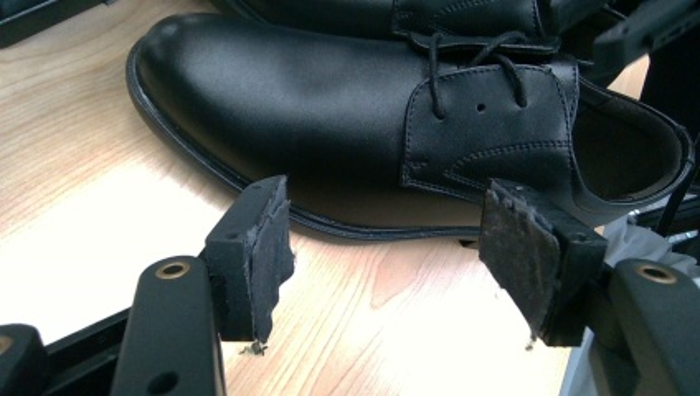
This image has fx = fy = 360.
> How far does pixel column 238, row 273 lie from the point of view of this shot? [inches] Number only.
2.8
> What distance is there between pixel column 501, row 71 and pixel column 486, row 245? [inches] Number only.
3.5
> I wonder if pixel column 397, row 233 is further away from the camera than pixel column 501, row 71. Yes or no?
Yes
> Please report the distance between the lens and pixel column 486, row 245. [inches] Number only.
4.0
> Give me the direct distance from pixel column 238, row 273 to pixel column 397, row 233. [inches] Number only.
5.1
